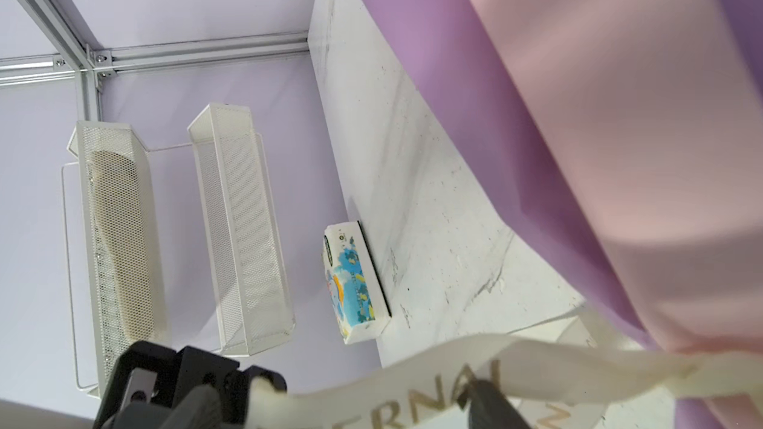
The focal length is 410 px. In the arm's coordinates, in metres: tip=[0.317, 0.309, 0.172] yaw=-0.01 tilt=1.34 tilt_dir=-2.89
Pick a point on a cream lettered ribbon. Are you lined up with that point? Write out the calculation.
Cream lettered ribbon: at (393, 402)
Going straight down, the gripper lands at: (360, 395)
Error right in the picture ~ 0.004 m
Error up in the picture ~ 0.002 m
Picture right, in the arm's axes = (cos(yaw), sin(yaw)) = (cos(-0.01), sin(-0.01)) = (1.000, -0.010)
Picture up, in the arm's axes = (-sin(yaw), cos(yaw)) = (0.010, 1.000)
Move = error right * picture right + error up * picture up = 0.004 * (1.000, -0.010) + 0.002 * (0.010, 1.000) = (0.004, 0.002) m
Goal = tip + move = (0.317, 0.309) + (0.004, 0.002) = (0.321, 0.311) m
Distance to move = sqrt(0.004**2 + 0.002**2) = 0.004 m
Lined up (within 0.02 m)? 0.004 < 0.02, so yes
